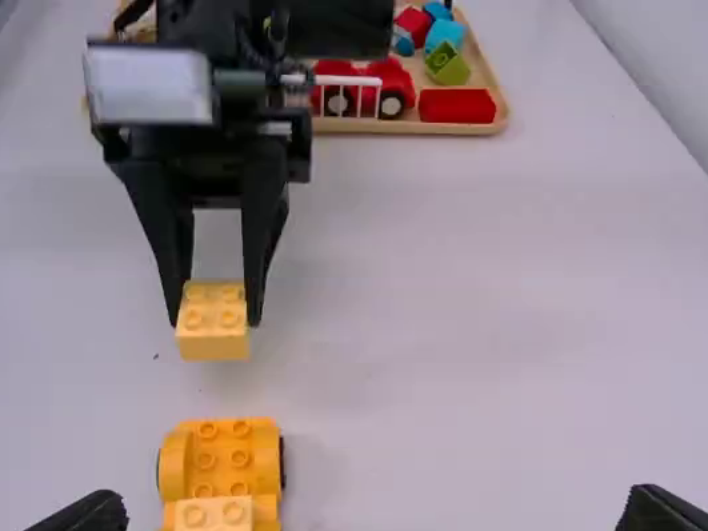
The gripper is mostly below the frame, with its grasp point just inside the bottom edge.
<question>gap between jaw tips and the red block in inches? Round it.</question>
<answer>about 17 inches</answer>
